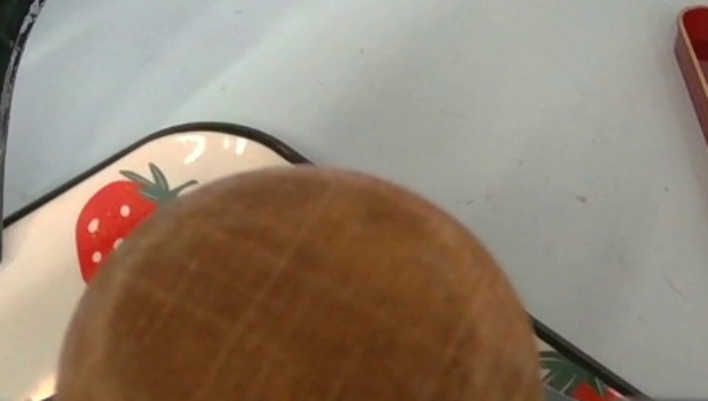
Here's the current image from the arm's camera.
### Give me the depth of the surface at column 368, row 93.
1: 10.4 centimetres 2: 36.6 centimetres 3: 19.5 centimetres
2

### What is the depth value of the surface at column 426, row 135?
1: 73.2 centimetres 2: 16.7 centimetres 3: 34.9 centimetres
3

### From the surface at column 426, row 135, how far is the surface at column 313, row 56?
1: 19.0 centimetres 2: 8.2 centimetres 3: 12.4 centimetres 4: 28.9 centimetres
2

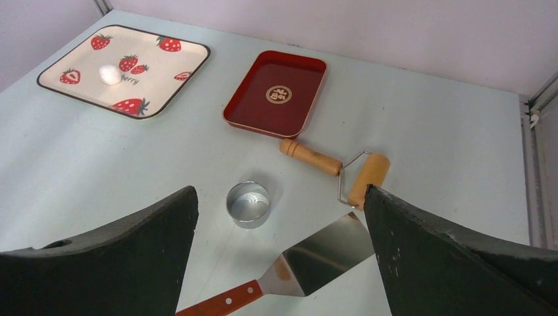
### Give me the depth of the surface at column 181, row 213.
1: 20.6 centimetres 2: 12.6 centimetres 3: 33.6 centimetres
2

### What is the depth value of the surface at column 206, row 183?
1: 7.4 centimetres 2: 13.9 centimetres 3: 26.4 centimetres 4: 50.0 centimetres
4

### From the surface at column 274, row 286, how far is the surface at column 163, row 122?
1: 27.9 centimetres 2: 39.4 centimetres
2

